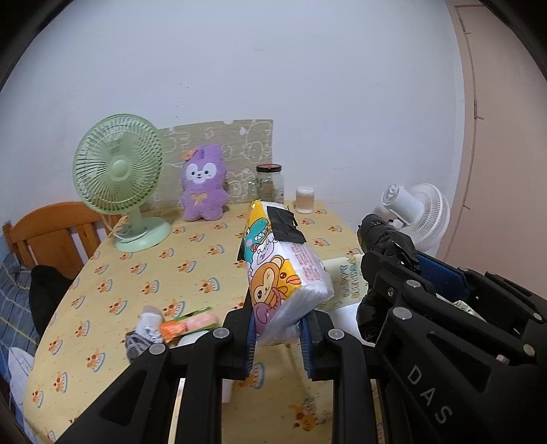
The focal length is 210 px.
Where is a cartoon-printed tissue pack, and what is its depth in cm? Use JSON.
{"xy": [289, 281], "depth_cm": 8.0}
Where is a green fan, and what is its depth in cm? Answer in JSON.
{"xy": [116, 167], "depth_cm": 30.2}
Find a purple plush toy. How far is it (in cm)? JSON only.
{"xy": [204, 198], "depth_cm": 54.5}
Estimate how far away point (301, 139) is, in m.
0.632
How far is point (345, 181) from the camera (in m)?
0.737
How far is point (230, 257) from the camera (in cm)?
42.2
